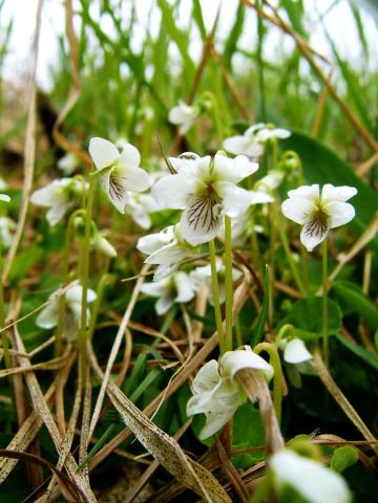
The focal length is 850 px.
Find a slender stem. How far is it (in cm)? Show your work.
Location: (85, 277)
Edge pixels: (83, 379), (89, 176)
Apparent size = √((89 - 83)² + (379 - 176)²) = 203 px
True size ≈ 3.7 cm
Distance = focal length × true size / apparent size = 850 × 3.7 / 203 = 15.5 cm
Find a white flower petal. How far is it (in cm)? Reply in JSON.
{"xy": [245, 363], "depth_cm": 11.8}
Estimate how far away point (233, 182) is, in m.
0.133
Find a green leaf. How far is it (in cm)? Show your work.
Location: (263, 313)
Edge pixels: (253, 347), (267, 265)
Apparent size = √((267 - 253)² + (347 - 265)²) = 83 px
True size ≈ 1.3 cm
Distance = focal length × true size / apparent size = 850 × 1.3 / 83 = 13.3 cm
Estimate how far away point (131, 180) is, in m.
0.145
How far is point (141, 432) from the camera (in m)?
0.134
